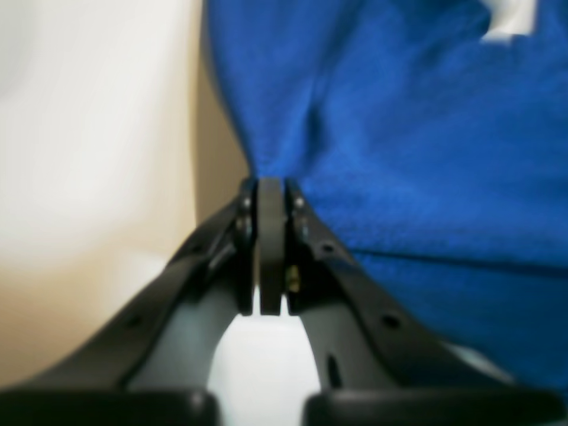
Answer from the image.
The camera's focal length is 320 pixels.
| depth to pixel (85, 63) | 23 cm. |
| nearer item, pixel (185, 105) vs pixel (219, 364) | Pixel (219, 364). |
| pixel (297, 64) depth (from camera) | 22 cm. |
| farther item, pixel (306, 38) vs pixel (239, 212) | Pixel (306, 38). |
